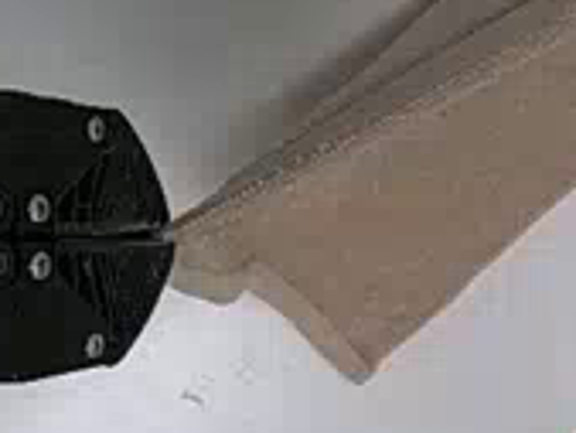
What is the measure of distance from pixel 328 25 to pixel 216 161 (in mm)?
84

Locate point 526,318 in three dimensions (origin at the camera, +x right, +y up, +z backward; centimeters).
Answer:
(17.2, -7.4, -51.3)

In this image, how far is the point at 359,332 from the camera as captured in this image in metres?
0.436

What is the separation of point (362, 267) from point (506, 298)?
0.436 feet

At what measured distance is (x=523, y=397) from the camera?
1.823 feet

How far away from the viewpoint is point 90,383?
394 millimetres

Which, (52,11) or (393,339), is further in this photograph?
(393,339)

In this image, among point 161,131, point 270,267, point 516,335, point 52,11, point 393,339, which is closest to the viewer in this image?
point 52,11

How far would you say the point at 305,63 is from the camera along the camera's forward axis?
0.360 metres

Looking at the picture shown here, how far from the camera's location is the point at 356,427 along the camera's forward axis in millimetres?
492

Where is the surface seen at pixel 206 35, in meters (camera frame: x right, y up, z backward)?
(-0.034, 0.079, -0.336)

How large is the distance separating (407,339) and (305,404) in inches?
2.95

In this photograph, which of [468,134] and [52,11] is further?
[468,134]

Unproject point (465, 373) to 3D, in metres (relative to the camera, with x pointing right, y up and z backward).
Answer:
(0.127, -0.112, -0.513)

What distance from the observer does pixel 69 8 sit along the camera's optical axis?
312mm

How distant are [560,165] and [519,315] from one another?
0.124 m

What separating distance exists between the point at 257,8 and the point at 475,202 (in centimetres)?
17.7

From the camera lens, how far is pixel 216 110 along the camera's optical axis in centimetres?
35.4

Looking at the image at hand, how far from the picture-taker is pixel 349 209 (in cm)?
40.5

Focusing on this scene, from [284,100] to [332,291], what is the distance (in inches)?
4.56

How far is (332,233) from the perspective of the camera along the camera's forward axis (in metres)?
0.407

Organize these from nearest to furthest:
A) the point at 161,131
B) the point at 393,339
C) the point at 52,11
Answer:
the point at 52,11 → the point at 161,131 → the point at 393,339

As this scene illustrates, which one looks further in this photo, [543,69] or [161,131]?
[543,69]
